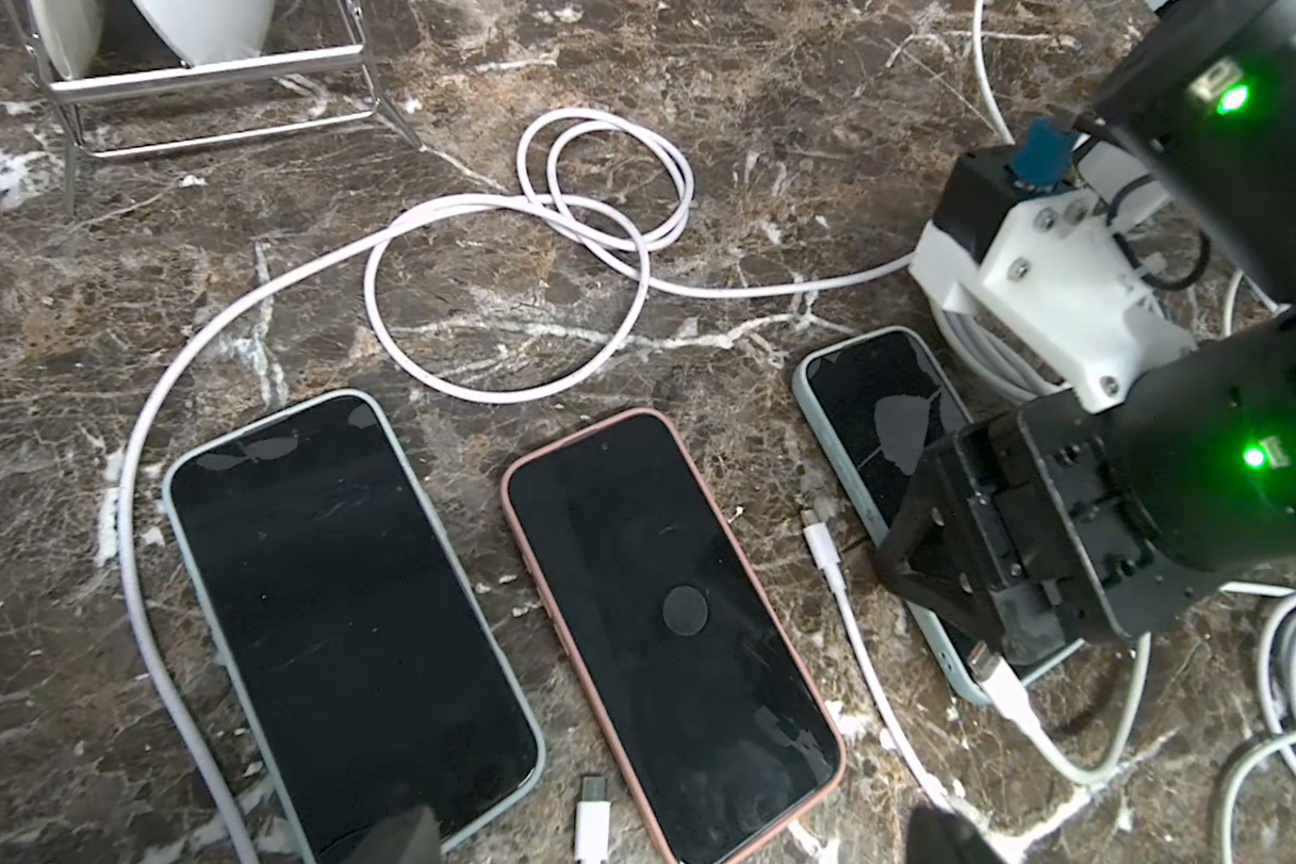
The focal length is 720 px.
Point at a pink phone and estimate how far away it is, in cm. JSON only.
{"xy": [667, 641], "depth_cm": 26.0}
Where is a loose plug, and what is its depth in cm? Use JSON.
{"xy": [593, 815], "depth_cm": 23.7}
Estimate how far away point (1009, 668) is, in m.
0.280
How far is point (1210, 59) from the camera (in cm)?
12.7
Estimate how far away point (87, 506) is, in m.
0.242
